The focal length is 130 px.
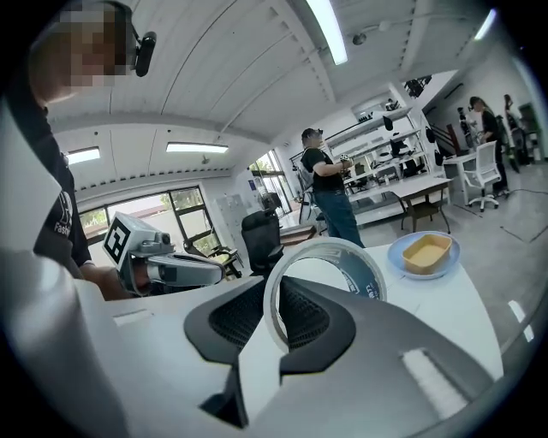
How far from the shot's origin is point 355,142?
227.33 inches

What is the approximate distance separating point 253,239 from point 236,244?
2.236 metres

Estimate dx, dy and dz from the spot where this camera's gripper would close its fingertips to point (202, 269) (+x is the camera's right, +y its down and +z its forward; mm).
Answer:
(-86, 19, 39)

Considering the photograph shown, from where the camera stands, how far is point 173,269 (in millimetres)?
131

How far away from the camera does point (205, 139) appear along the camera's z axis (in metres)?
2.292

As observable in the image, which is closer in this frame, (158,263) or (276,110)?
(158,263)

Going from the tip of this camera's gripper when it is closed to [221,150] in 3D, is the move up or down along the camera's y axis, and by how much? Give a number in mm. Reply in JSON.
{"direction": "up", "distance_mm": 1328}

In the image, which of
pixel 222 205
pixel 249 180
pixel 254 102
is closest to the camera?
pixel 254 102

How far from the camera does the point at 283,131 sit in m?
3.108

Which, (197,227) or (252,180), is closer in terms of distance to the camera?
(197,227)

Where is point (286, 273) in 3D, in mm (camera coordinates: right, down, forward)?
(58, 295, 597)

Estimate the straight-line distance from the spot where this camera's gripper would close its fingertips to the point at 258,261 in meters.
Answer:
1.437

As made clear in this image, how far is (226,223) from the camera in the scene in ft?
11.191

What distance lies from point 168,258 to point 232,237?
3500mm

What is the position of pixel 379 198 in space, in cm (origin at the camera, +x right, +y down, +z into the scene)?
(282.6, -39.3, 289.3)

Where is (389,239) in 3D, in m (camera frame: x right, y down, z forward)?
(1.679, 0.377, 1.505)

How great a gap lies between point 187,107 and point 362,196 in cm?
334.1

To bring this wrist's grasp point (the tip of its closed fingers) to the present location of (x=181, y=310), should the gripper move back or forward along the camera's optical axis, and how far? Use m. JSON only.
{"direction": "back", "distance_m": 0.062}

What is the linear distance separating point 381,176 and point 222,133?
347.0 cm

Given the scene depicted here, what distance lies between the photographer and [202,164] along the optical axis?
3.239 m

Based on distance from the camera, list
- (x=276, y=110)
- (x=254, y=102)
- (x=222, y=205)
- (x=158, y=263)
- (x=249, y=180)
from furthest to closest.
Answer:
(x=249, y=180) → (x=222, y=205) → (x=276, y=110) → (x=254, y=102) → (x=158, y=263)

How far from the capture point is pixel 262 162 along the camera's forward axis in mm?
5388

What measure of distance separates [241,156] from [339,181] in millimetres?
3389

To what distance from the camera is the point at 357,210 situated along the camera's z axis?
106.84 inches

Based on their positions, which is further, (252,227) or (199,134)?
(199,134)

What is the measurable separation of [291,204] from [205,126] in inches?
190.78

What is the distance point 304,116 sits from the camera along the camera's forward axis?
106.73 inches
